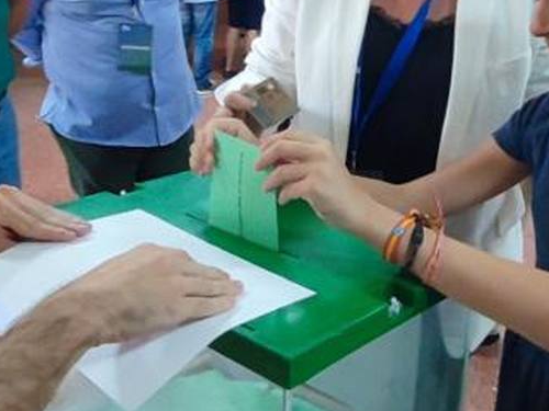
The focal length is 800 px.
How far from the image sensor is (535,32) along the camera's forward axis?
39.2 inches

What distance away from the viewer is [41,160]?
15.2ft

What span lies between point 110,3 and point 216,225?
164cm

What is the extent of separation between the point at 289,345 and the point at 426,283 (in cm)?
21

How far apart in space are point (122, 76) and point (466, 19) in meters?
1.41

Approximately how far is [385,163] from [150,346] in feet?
2.39

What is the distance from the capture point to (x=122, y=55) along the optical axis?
2.41 m

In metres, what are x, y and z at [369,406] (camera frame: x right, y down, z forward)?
(0.12, 0.24, 0.96)

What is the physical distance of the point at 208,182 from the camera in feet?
3.74

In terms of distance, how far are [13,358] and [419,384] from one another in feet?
1.81

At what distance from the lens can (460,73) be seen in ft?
4.16

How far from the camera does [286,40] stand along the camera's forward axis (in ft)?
4.80

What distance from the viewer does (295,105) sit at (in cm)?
139

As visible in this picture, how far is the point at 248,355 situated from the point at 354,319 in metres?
0.10

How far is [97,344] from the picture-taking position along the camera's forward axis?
2.36ft

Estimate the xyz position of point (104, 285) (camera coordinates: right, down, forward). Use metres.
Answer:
(-0.15, 0.07, 0.76)

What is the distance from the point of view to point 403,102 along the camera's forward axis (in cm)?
133

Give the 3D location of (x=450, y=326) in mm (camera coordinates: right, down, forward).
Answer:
(235, 157, 1046)
